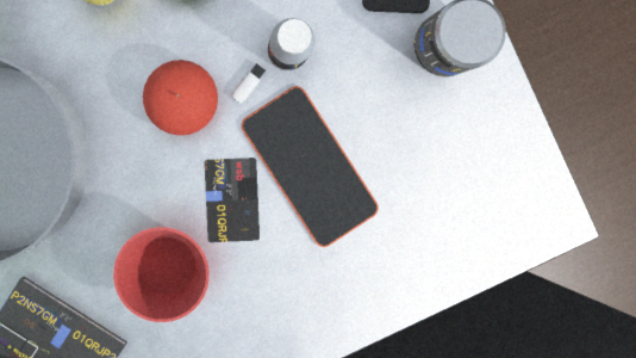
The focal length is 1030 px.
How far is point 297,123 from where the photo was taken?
1056mm

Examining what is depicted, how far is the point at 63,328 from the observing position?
103.4 centimetres

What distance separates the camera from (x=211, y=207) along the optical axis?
106.0cm

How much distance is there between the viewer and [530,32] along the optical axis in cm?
199.7

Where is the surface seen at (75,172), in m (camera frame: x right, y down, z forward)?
(-0.225, -0.006, 0.946)

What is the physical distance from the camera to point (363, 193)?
1064 mm

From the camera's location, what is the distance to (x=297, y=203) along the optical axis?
1.059 meters

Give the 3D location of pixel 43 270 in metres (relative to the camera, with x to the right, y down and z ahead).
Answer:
(-0.284, 0.094, 1.049)

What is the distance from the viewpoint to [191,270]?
1.057 m

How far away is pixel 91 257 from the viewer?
105.3cm
